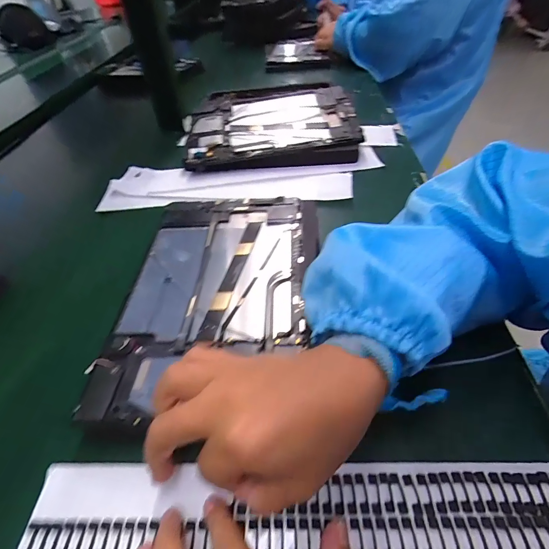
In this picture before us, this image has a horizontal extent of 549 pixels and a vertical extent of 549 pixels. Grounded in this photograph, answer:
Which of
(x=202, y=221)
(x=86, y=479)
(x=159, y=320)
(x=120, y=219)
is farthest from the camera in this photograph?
(x=120, y=219)

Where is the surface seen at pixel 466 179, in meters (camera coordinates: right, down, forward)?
(0.156, -0.077, 0.271)

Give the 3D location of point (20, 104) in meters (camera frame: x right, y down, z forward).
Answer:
(-1.019, -0.681, 1.336)

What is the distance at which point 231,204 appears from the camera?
0.36 m

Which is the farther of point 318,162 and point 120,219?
point 318,162

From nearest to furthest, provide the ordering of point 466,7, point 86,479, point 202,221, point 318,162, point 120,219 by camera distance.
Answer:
point 86,479 → point 202,221 → point 120,219 → point 318,162 → point 466,7

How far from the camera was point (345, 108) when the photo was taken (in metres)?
0.49

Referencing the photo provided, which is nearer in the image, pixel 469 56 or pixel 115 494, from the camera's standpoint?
pixel 115 494

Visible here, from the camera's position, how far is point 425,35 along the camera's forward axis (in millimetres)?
665

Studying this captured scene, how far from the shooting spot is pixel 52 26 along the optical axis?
1315mm

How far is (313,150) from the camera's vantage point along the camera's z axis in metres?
0.44

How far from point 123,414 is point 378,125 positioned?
0.52 meters

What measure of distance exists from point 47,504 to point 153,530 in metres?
0.07

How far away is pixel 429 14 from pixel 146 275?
73.1cm

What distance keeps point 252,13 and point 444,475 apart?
1192 mm

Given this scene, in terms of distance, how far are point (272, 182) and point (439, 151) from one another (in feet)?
2.10

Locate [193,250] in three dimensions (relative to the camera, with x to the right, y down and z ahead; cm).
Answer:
(-7.7, -2.3, 31.6)

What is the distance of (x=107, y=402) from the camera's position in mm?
214

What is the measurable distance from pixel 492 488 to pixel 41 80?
1.76 meters

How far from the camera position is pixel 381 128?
525 millimetres

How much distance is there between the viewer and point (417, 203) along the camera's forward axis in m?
0.26

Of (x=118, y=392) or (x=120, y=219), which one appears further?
(x=120, y=219)

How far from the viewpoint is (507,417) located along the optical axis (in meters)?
0.22
